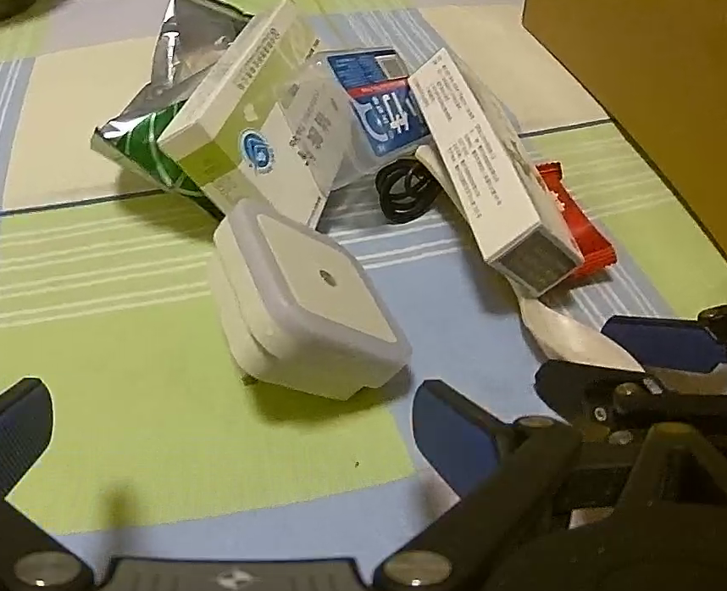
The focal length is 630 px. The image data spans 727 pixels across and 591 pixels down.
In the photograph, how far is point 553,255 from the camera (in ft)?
0.774

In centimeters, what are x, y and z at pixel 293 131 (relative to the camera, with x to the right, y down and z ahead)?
(-3.0, -7.1, 26.9)

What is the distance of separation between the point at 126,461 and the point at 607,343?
180mm

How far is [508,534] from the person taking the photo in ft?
0.242

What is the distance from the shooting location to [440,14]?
0.455 meters

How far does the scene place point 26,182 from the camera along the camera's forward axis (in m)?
0.289

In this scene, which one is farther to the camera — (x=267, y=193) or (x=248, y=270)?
(x=267, y=193)

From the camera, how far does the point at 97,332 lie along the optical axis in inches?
9.17

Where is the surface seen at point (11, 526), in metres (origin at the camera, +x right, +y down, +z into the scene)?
(-0.040, 0.029, 0.063)

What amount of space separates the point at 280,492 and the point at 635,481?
0.138 m

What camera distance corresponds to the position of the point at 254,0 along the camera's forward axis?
451 mm

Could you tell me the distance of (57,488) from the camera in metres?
0.187

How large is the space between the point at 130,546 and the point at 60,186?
0.631ft

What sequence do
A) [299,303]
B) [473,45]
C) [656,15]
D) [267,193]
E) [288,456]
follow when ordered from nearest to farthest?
[299,303] < [288,456] < [267,193] < [656,15] < [473,45]

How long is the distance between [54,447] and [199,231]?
0.121 meters

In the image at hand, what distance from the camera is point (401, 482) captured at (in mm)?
205

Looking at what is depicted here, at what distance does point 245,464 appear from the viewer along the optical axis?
0.204 meters

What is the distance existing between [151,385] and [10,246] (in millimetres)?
108

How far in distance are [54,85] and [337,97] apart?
8.45 inches

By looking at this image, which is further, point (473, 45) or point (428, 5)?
point (428, 5)

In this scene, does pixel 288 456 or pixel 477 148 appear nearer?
pixel 288 456

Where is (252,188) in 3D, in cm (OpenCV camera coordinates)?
(-4.3, -4.2, 24.2)

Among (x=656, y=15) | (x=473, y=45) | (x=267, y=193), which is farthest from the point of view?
(x=473, y=45)
